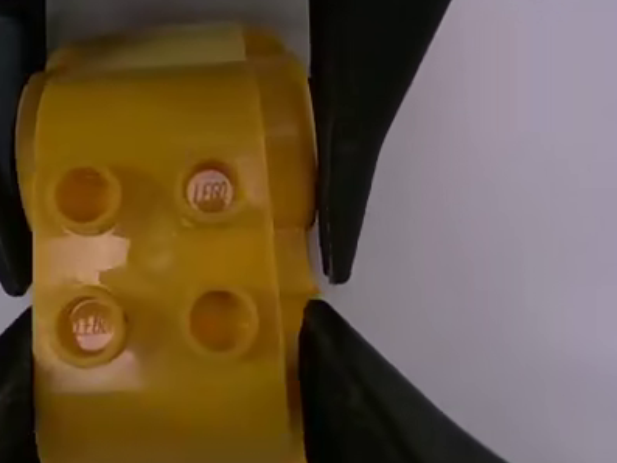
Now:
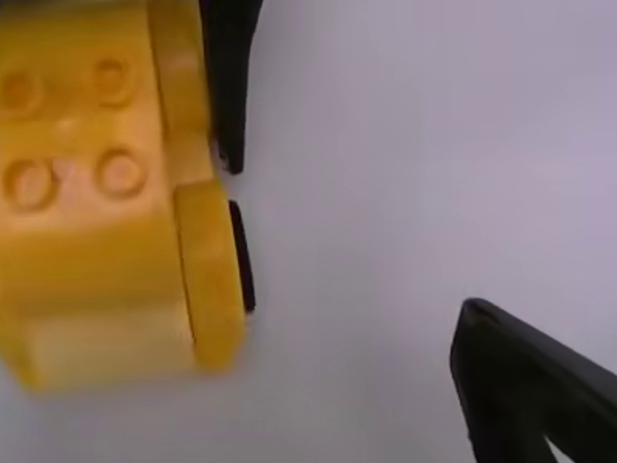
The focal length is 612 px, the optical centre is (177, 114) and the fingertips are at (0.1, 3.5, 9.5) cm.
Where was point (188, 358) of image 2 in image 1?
out of view
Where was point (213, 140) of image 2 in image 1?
[311, 231]
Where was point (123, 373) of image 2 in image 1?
out of view
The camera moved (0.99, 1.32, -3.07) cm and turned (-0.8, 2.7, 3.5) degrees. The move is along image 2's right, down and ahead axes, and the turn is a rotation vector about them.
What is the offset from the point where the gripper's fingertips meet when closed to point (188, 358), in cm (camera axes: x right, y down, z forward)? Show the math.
Same point in image 1: out of view, so can't triangulate
Depth: about 12.7 cm
Right of the camera = (x - centre x) * depth / focal length = (188 - 177) * 12.7 / 612 = 0.2 cm
Down from the camera = (y - centre y) * depth / focal length = (358 - 114) * 12.7 / 612 = 5.1 cm
Offset = (right, down, depth) - fingertips = (0.2, 5.1, 12.7) - (0.1, 3.5, 9.5) = (0.1, 1.6, 3.2) cm
Between the fingers? no
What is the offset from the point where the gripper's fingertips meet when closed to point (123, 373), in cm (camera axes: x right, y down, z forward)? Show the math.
Same point in image 1: out of view, so can't triangulate
Depth: about 12.8 cm
Right of the camera = (x - centre x) * depth / focal length = (123 - 177) * 12.8 / 612 = -1.1 cm
Down from the camera = (y - centre y) * depth / focal length = (373 - 114) * 12.8 / 612 = 5.4 cm
Offset = (right, down, depth) - fingertips = (-1.1, 5.4, 12.8) - (0.1, 3.5, 9.5) = (-1.2, 1.9, 3.3) cm
Between the fingers? no
